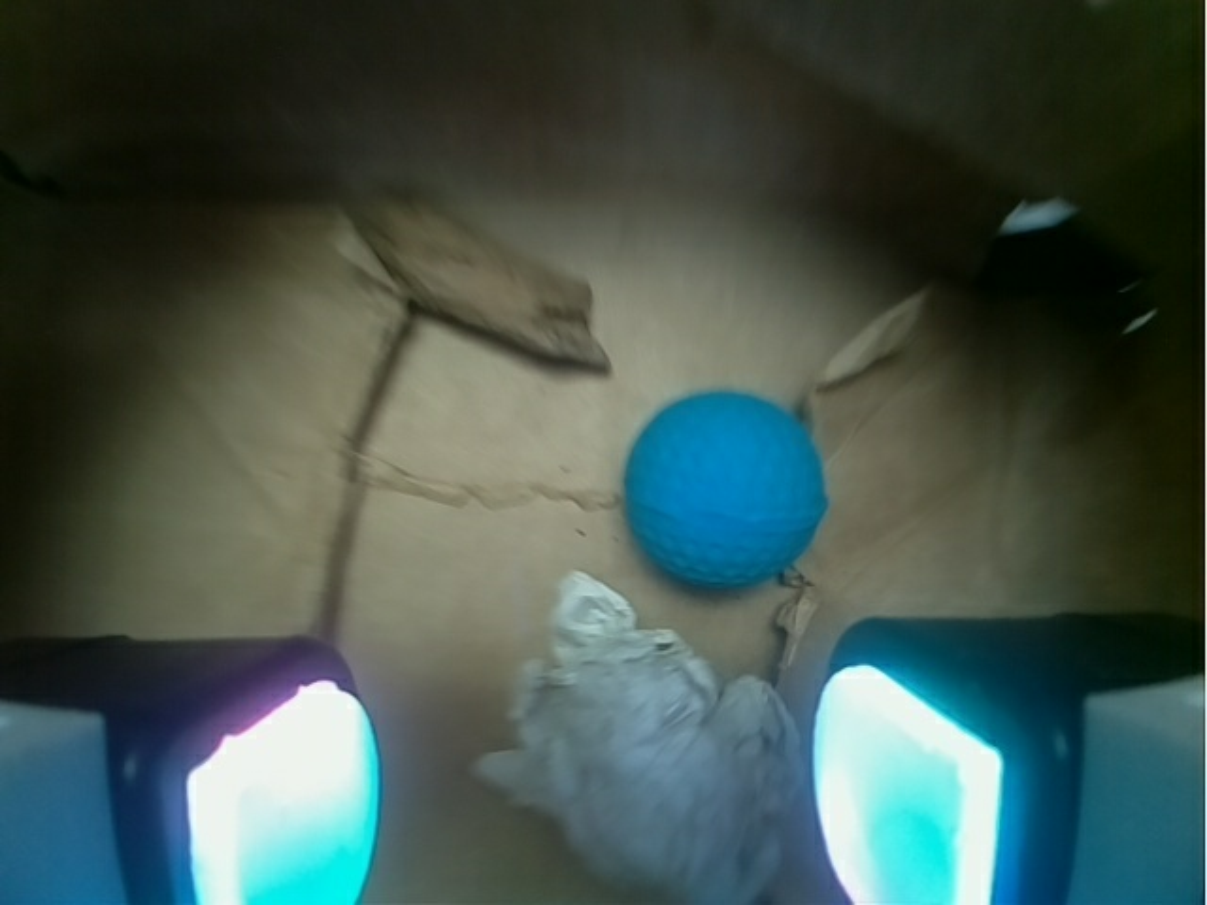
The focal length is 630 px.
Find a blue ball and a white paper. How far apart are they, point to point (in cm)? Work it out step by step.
Blue ball: at (727, 487), depth ≈ 10.9 cm
White paper: at (651, 764), depth ≈ 9.8 cm
Offset across the image ≈ 4.6 cm
Depth offset = 10.9 - 9.8 = 1.1 cm
Distance = √(offset across the image² + depth offset²) = √(4.6² + 1.1²) = 4.7 cm
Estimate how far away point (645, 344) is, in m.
0.148
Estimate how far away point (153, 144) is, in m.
0.134
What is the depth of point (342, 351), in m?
0.140
